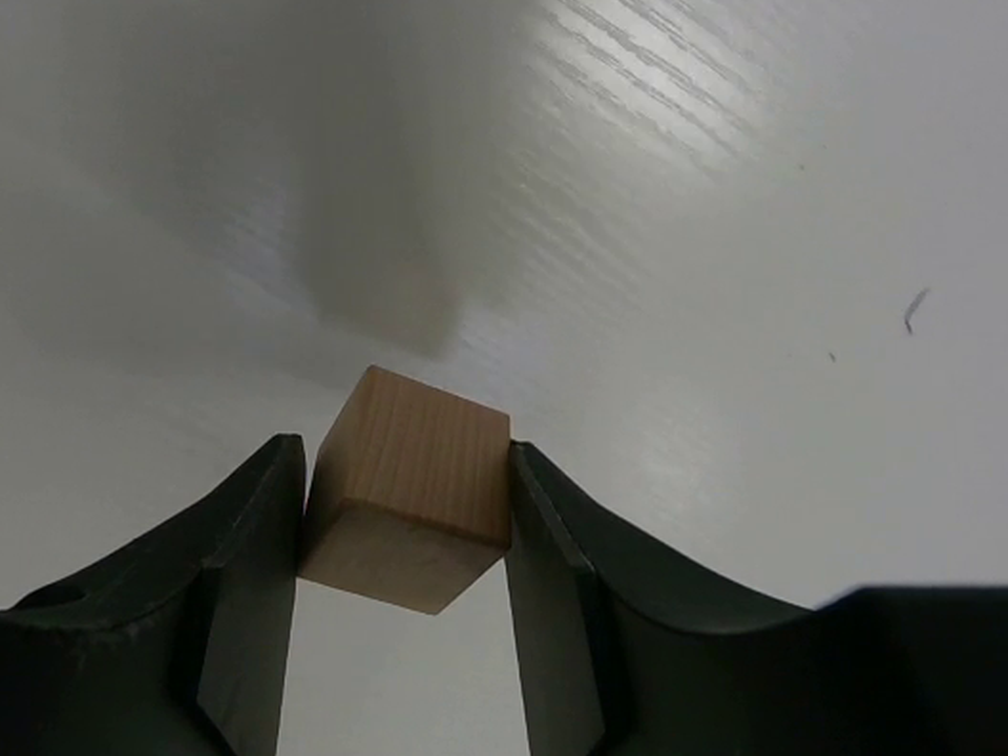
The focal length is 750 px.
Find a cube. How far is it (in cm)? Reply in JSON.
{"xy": [407, 522], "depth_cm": 12.2}
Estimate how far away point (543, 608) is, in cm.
10.2
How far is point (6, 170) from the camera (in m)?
0.150
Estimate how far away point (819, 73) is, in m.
0.139
